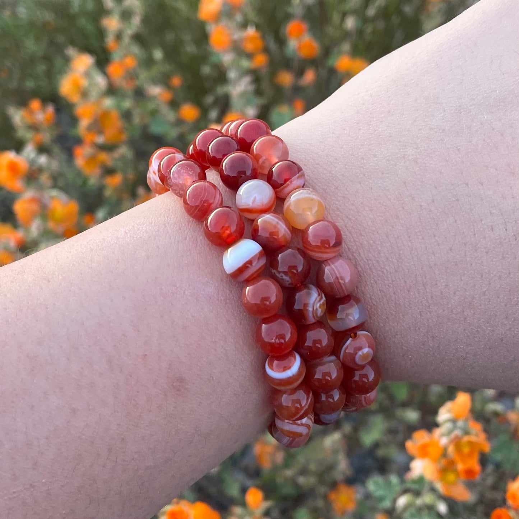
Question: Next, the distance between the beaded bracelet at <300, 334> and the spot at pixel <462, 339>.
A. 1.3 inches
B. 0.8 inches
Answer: A

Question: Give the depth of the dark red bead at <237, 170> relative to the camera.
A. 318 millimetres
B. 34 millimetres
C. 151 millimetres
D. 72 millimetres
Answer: C

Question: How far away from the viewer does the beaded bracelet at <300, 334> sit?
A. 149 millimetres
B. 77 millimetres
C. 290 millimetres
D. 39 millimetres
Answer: A

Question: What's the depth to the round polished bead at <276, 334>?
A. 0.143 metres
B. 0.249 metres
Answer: A

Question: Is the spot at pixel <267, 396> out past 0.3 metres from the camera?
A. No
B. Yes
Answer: A

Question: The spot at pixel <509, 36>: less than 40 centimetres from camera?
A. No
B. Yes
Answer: B

